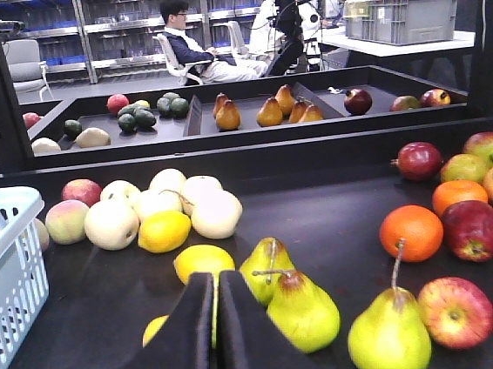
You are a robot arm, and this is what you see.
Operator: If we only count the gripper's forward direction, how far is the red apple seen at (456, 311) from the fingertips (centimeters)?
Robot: 25.0 centimeters.
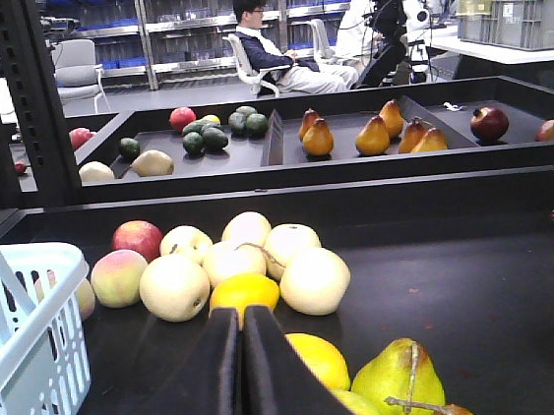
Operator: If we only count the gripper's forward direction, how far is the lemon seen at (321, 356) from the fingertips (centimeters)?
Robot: 26.3 centimeters.
